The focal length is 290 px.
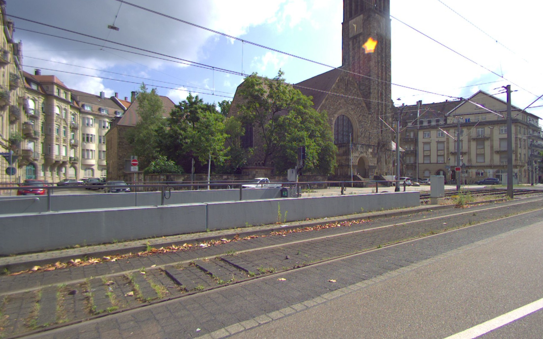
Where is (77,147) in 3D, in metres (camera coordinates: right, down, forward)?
(-43.56, -4.77, 67.49)

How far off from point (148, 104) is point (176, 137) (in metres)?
12.7

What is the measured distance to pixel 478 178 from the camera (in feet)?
231

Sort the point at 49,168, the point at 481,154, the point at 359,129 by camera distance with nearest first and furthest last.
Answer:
the point at 359,129
the point at 49,168
the point at 481,154

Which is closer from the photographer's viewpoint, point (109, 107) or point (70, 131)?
point (70, 131)

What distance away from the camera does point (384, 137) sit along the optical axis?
58916 millimetres

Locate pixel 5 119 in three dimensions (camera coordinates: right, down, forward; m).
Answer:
(-29.05, -5.22, 33.02)

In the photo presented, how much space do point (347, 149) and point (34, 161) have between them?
5567cm

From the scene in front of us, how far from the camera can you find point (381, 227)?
8.01m

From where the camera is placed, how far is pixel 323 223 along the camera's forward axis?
8.49 m

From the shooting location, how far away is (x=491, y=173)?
76.7 meters

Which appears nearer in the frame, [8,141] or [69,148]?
[8,141]

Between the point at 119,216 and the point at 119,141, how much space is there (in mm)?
45424

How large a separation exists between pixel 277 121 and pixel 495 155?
239 ft

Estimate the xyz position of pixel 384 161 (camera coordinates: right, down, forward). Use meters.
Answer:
(22.72, -1.47, 58.69)

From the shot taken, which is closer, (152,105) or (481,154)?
(152,105)

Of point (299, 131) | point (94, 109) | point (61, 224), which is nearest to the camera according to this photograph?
point (61, 224)

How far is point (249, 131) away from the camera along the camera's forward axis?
5574 centimetres

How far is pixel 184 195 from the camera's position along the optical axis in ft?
48.6

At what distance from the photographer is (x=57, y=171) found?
201ft

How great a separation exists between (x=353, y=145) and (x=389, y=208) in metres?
37.6

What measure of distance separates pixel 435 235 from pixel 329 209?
11.0 ft

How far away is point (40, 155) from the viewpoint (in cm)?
5614
